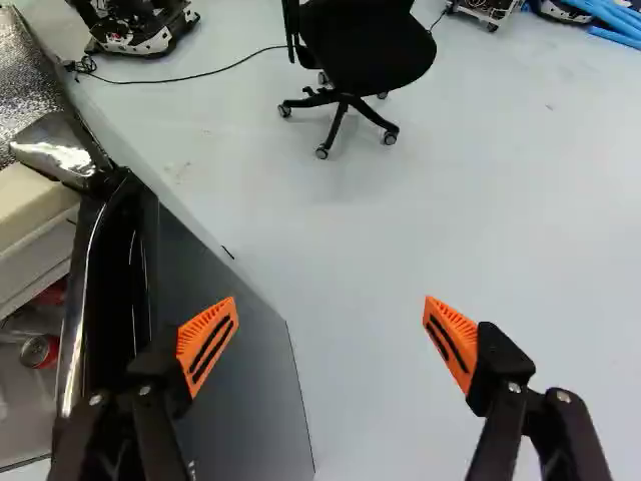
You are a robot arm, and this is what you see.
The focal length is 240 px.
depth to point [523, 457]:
29.2 inches.
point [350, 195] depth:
45.1 inches.
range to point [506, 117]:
55.4 inches.
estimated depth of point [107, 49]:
59.0 inches.
